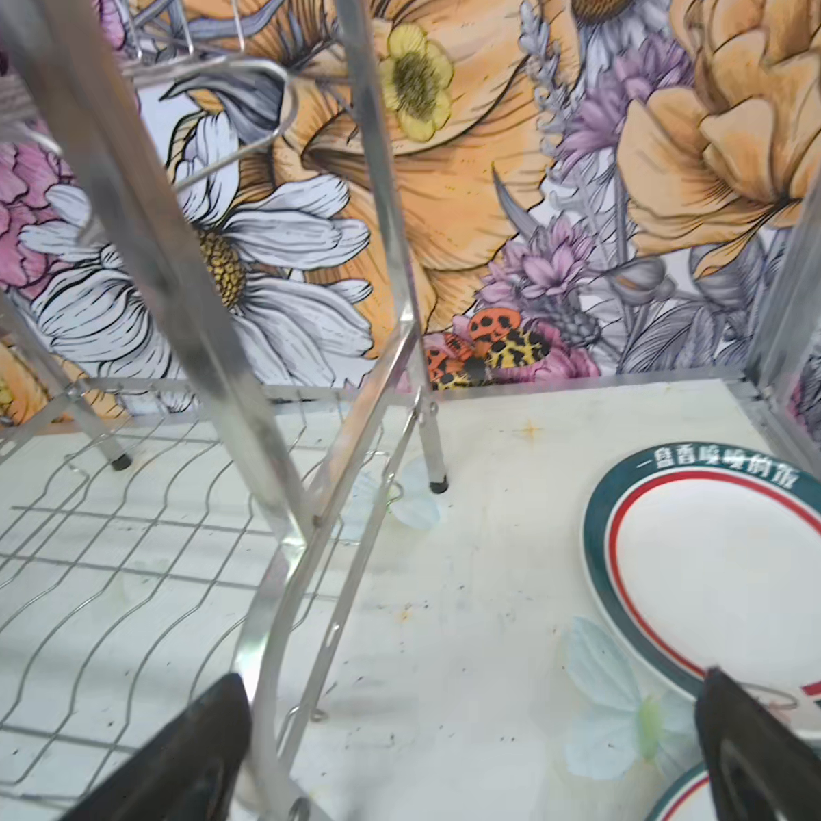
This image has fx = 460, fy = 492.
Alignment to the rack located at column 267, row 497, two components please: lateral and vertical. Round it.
0.07 m to the left, 0.00 m up

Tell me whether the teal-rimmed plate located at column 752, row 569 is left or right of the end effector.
right

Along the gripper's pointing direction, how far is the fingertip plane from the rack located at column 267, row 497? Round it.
~0.06 m

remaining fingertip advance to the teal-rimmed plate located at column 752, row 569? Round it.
~0.19 m

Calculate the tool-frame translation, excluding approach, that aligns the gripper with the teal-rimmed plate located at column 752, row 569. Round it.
0.19 m to the right, 0.14 m down

